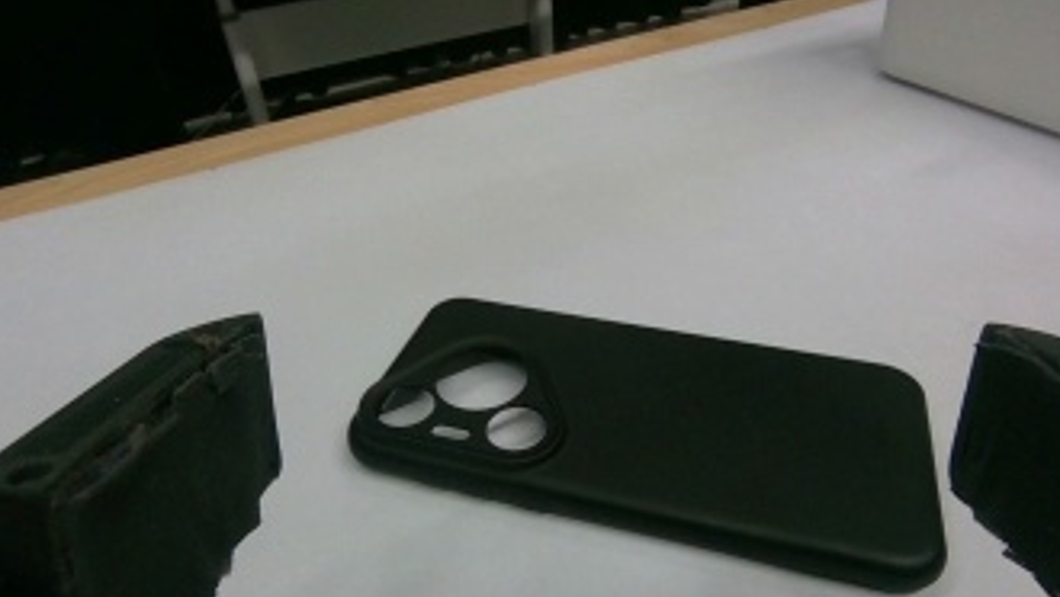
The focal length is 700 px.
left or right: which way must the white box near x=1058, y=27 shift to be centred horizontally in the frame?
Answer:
Left
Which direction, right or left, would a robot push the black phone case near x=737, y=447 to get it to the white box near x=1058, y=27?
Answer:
Right
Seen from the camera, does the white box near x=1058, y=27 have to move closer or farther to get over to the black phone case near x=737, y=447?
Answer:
Closer
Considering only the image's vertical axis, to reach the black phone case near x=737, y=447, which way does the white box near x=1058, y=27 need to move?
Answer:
Down
